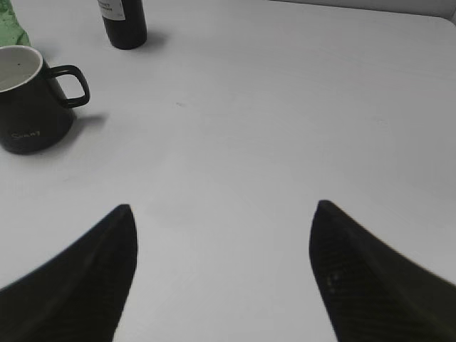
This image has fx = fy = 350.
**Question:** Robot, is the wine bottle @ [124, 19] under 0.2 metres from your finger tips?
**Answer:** no

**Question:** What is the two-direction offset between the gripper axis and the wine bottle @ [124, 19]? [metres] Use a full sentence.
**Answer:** The in-plane displacement from the gripper axis to the wine bottle @ [124, 19] amounts to 0.132 metres to the left and 0.046 metres up.

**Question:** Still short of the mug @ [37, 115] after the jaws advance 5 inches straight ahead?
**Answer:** yes

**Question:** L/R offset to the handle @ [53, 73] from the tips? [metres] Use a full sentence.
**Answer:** The left/right gap between the gripper fingers and the handle @ [53, 73] measures 0.178 metres to the left.

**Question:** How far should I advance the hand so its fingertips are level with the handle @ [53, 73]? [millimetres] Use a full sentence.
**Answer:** Depth-wise, along the approach, the handle @ [53, 73] lies in front of the fingers by 283 millimetres.

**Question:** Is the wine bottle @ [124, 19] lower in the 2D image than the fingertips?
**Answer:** No.

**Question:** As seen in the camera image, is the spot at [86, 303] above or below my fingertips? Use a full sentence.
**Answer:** In the camera image, the spot at [86, 303] is below the fingertips.

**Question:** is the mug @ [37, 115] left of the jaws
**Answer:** yes

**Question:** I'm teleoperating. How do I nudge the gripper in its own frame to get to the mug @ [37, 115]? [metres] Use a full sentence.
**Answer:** The fingertips will meet the mug @ [37, 115] after a gripper-frame move of 0.191 metres to the left, 0.038 metres down and 0.256 metres forward.

